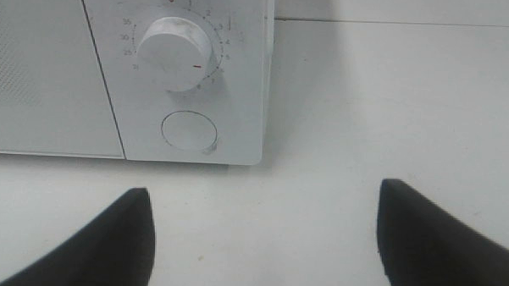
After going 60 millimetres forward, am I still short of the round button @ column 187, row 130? Yes
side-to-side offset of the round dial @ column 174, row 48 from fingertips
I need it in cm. 3.9 to the left
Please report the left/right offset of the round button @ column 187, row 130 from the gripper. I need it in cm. 4.1 to the left
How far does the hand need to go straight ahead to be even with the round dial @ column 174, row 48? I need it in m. 0.105
